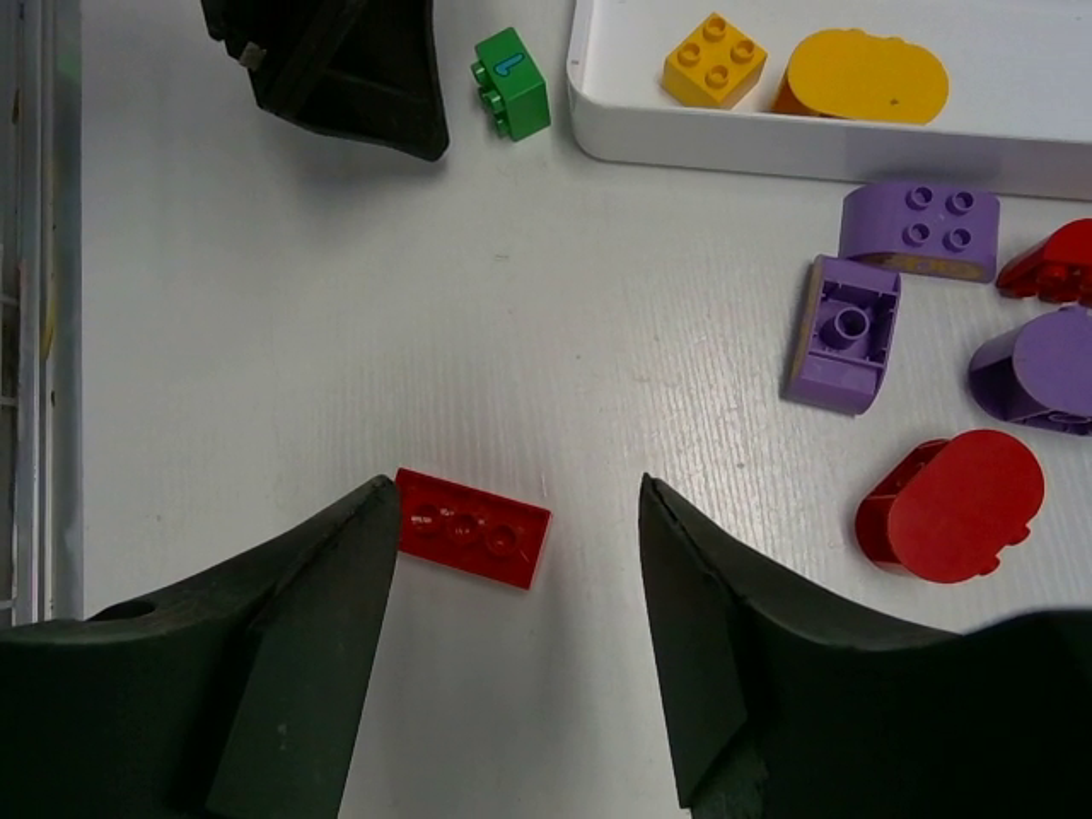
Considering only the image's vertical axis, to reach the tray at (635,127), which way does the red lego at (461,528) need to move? Up
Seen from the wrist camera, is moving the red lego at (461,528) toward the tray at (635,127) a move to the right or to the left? Right
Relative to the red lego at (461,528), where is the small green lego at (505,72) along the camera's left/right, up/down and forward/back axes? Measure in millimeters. 16 mm to the right, 190 mm up and 19 mm forward
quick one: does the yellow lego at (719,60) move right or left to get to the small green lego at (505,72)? Left
